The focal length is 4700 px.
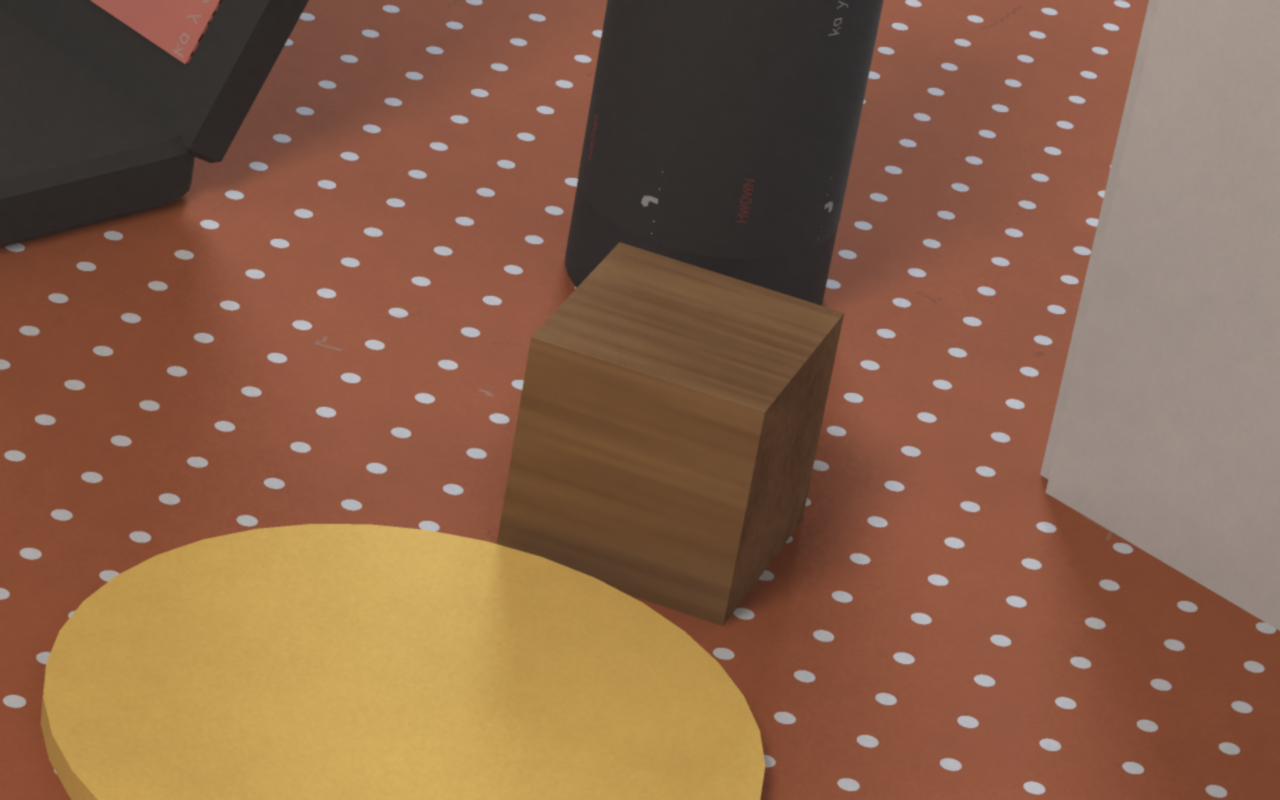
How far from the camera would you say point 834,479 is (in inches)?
27.78

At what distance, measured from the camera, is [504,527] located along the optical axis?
0.670 metres

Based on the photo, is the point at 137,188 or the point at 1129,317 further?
the point at 137,188

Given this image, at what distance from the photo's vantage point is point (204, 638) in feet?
2.075

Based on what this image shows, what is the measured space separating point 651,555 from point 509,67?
0.564 feet

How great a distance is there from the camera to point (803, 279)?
740 millimetres

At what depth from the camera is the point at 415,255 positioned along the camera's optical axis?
2.452 ft

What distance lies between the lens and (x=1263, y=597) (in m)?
0.688

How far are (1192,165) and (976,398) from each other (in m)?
0.073

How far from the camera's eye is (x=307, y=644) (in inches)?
25.01

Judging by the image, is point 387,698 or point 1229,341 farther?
point 1229,341

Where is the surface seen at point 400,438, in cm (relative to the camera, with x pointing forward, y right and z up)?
(69.6, -3.5, -0.6)

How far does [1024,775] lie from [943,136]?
20.0 cm

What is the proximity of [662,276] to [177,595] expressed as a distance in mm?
88

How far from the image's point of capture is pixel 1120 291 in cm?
69.2

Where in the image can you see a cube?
(669,431)

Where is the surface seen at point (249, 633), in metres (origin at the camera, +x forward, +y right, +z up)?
(0.635, -0.053, -0.032)
